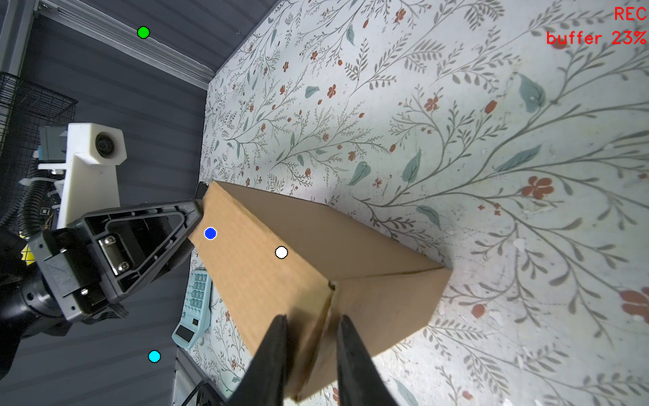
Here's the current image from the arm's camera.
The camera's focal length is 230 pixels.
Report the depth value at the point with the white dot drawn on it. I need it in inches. Roughly 4.3 inches from the viewpoint.
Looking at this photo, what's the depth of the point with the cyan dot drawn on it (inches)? About 23.4 inches from the camera.
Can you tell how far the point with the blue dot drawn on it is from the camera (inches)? It's roughly 6.7 inches from the lens.
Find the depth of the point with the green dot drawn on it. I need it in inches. Depth: 23.3 inches.
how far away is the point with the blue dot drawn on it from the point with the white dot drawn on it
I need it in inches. roughly 3.4 inches
